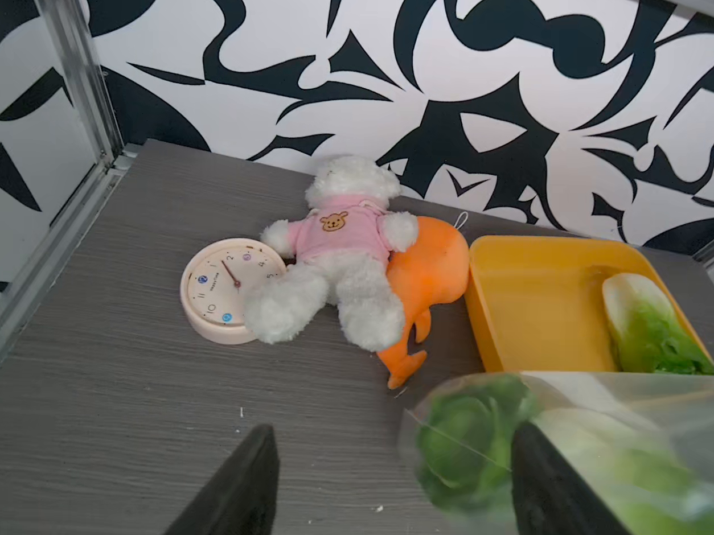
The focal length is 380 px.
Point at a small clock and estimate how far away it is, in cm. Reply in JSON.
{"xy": [231, 266], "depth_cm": 47.6}
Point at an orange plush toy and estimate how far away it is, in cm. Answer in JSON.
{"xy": [429, 270], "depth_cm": 49.3}
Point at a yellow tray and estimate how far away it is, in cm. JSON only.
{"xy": [534, 304], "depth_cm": 60.9}
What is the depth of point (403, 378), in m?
0.47
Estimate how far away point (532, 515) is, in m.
0.08
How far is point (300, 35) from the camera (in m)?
0.51
